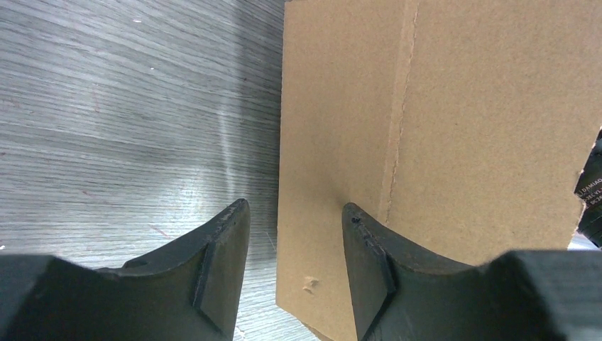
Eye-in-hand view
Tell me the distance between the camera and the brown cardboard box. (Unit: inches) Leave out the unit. 4.5
